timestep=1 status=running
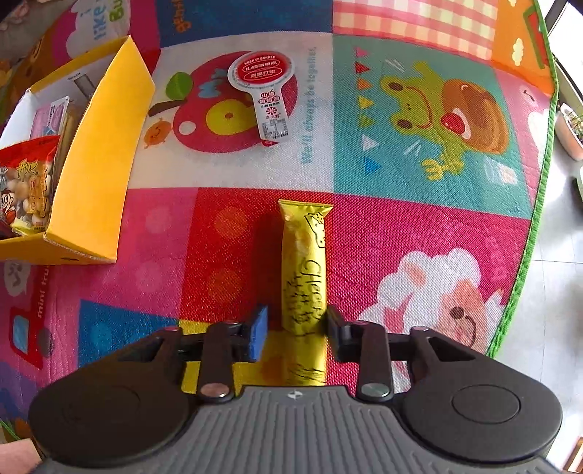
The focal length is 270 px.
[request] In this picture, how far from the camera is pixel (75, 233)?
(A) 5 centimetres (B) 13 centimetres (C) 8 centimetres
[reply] B
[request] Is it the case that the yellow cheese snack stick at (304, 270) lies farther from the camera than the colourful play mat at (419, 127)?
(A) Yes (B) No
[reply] B
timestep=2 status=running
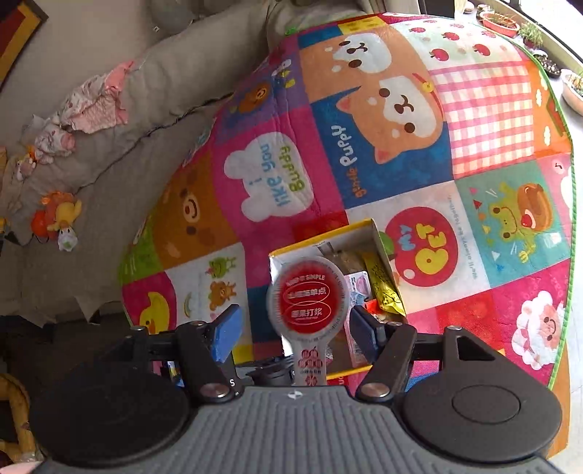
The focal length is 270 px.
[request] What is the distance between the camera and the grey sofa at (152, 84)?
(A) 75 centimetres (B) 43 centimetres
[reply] A
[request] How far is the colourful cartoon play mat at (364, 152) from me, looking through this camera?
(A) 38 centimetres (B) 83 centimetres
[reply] A
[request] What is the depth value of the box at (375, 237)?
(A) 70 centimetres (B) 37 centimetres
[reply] B
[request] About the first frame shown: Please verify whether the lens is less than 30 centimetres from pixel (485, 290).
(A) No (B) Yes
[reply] B
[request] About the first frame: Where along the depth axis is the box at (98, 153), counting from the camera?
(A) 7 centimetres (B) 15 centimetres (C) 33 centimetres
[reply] B
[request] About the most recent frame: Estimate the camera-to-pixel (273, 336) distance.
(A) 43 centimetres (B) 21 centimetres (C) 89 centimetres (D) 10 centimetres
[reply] A
